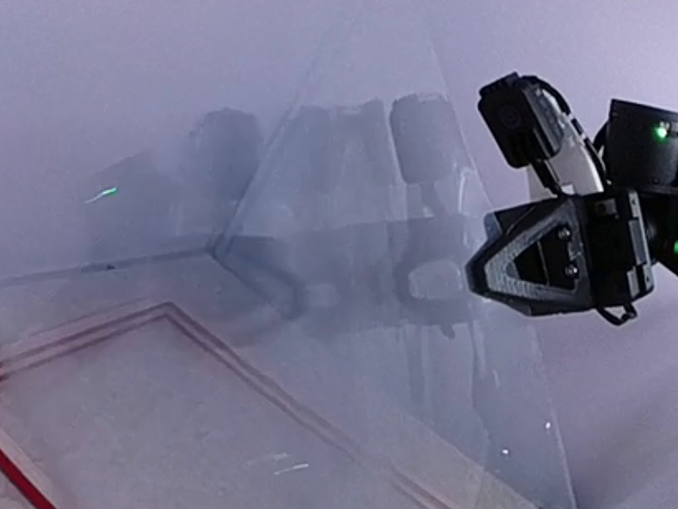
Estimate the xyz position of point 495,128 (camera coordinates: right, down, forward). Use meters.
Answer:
(0.092, -0.076, 0.334)

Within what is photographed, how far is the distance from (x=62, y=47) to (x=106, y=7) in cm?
5.8

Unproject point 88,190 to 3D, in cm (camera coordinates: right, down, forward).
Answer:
(-28.4, -7.5, 62.2)

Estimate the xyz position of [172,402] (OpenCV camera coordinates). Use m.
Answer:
(-0.167, 0.145, 0.554)

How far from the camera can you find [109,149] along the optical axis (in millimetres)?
618

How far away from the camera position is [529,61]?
748 mm

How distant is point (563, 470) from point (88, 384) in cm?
64.9

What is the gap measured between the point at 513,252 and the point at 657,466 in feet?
2.048

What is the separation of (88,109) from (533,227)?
467 millimetres

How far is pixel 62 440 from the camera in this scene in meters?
0.430

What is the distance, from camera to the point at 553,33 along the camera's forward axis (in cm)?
73.1

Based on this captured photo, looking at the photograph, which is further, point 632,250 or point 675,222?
point 675,222

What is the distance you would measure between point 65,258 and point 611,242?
1.933ft

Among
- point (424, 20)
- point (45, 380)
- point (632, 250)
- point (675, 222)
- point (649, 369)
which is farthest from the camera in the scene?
point (424, 20)

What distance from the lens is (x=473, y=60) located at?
78.1cm

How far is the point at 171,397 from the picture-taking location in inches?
21.99

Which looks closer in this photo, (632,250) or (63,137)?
(632,250)

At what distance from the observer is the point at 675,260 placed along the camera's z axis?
37.9 centimetres

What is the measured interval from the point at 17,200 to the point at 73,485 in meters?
0.302

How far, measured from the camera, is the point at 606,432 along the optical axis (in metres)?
0.738

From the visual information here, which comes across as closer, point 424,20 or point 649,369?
point 649,369

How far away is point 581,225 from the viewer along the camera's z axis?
311mm

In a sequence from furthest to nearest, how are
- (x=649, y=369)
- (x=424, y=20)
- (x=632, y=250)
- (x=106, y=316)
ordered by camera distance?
(x=424, y=20) → (x=649, y=369) → (x=106, y=316) → (x=632, y=250)
